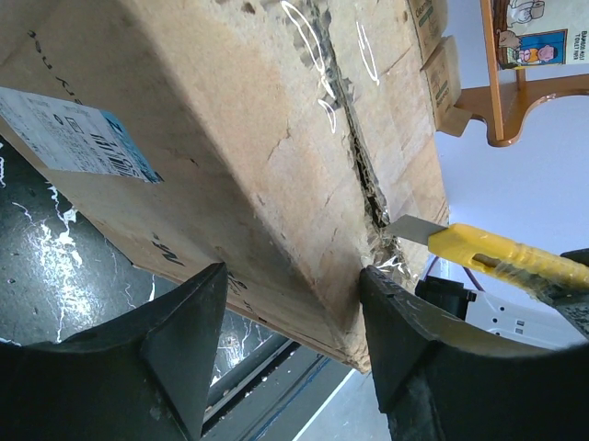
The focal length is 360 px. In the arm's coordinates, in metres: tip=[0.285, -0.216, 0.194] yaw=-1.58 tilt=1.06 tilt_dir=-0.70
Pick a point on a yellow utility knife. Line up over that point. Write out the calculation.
Yellow utility knife: pixel (526, 266)
Spot straight below the gripper: (291, 270)
Gap right in the picture ≈ 0.043 m
Gap up in the picture ≈ 0.007 m
Picture right, in the arm's axes = (cos(yaw), sin(yaw)) = (cos(-1.58), sin(-1.58)) = (-0.009, -1.000)
Picture up, in the arm's axes = (-sin(yaw), cos(yaw)) = (1.000, -0.009)
Move = gap right · picture right + gap up · picture up = 0.043 · (-0.009, -1.000) + 0.007 · (1.000, -0.009) = (0.007, -0.043) m
New position = tip + move = (0.285, -0.216) + (0.007, -0.043) = (0.292, -0.259) m
Distance to move = √(0.007² + (-0.043)²) = 0.044 m
Lined up already (within 0.02 m)? 0.044 ≥ 0.02, so no
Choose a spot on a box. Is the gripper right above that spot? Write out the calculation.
Box: pixel (262, 144)
Spot straight below the gripper: (291, 270)
Gap right in the picture ≈ -0.042 m
Gap up in the picture ≈ 0.047 m
Picture right, in the arm's axes = (cos(yaw), sin(yaw)) = (cos(-1.58), sin(-1.58)) = (-0.009, -1.000)
Picture up, in the arm's axes = (-sin(yaw), cos(yaw)) = (1.000, -0.009)
Move = gap right · picture right + gap up · picture up = -0.042 · (-0.009, -1.000) + 0.047 · (1.000, -0.009) = (0.047, 0.042) m
New position = tip + move = (0.285, -0.216) + (0.047, 0.042) = (0.332, -0.174) m
Distance to move = √(0.047² + 0.042²) = 0.063 m
Lined up (within 0.02 m)? 0.063 ≥ 0.02, so no
